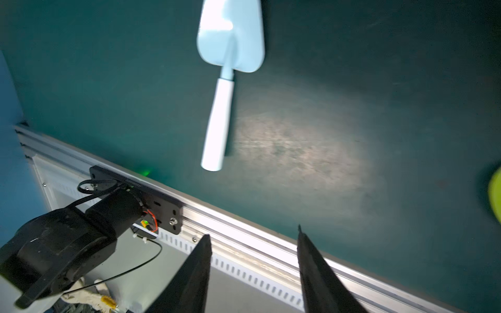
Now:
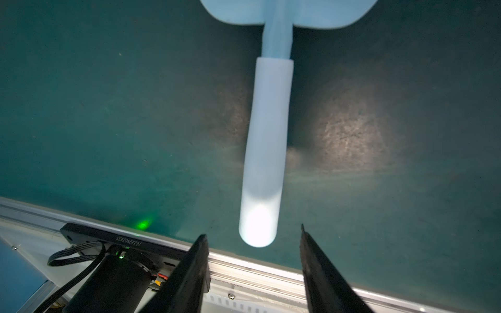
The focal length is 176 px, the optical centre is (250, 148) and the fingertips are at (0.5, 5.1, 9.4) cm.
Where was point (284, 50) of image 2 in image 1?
[230, 77]
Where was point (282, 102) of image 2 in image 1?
[227, 103]
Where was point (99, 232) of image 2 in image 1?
[114, 174]
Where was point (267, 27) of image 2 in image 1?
[223, 66]
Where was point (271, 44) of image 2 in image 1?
[224, 73]
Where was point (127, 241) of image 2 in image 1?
[132, 183]
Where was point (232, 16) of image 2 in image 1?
[209, 60]
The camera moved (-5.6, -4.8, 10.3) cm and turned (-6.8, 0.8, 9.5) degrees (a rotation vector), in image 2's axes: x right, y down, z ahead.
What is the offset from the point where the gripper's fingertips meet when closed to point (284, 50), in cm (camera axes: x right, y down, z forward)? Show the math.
In image 1: (230, 77)
Lens distortion: small
With the camera's turn undone = (230, 77) rotated by (6.8, -0.8, -9.5) degrees = (212, 56)
Shift in x = 212 − 284 = -72 px
Pixels from centre = 212 − 250 = -38 px
Depth = (focal length × move right − pixels from centre × move ahead) / shift = (176 × (-5.6) − (-38) × 10.3) / (-72) = (-985.6 − (-391.4)) / (-72) = -594.2 / (-72) = 8.3 cm
Right of the camera ≈ 1.6 cm
Down from the camera ≈ -4.3 cm
Offset = (right, down, depth) − fingertips = (1.6, -4.3, 8.3) − (0.5, 5.1, 9.4) = (1.1, -9.4, -1.1) cm
Between the fingers? no
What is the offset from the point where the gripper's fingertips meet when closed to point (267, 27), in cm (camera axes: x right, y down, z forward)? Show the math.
In image 1: (223, 66)
Lens distortion: small
With the camera's turn undone = (223, 66) rotated by (6.8, -0.8, -9.5) degrees = (203, 45)
Shift in x = 203 − 267 = -64 px
Pixels from centre = 203 − 250 = -47 px
Depth = (focal length × move right − pixels from centre × move ahead) / shift = (176 × (-5.6) − (-47) × 10.3) / (-64) = (-985.6 − (-484.1)) / (-64) = -501.5 / (-64) = 7.8 cm
Right of the camera ≈ 0.7 cm
Down from the camera ≈ -5.0 cm
Offset = (right, down, depth) − fingertips = (0.7, -5.0, 7.8) − (0.5, 5.1, 9.4) = (0.2, -10.1, -1.6) cm
Between the fingers? no
